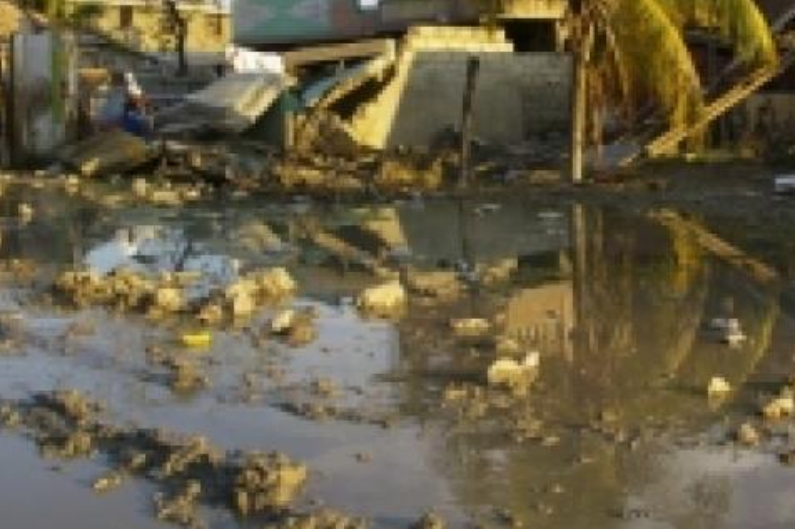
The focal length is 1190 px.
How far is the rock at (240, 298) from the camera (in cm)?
838.3
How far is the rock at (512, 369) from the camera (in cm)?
655.9
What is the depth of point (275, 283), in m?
9.023
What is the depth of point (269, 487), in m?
4.906
